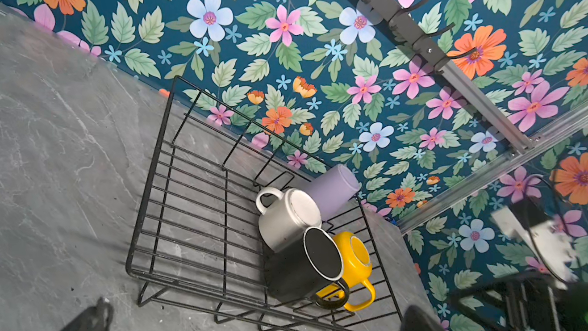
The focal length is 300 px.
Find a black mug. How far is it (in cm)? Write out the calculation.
Position in the image: (306, 266)
Opposite edges: (265, 281), (342, 263)
Apparent size = sqrt((342 - 265)**2 + (281 - 263)**2) = 79 px
Physical size ~ 12.1 cm
Depth = focal length * physical size / apparent size = 300 * 12.1 / 79 = 45.9 cm
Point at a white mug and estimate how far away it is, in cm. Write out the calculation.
Position in the image: (291, 213)
Opposite edges: (258, 226), (310, 197)
Apparent size = sqrt((310 - 258)**2 + (226 - 197)**2) = 60 px
Physical size ~ 10.2 cm
Depth = focal length * physical size / apparent size = 300 * 10.2 / 60 = 51.0 cm
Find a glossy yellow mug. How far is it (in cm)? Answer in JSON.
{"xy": [354, 253], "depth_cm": 49.0}
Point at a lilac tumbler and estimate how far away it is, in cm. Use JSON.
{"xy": [333, 187], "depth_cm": 57.4}
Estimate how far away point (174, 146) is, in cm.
56.3
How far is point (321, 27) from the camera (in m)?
0.60
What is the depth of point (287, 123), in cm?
74.9
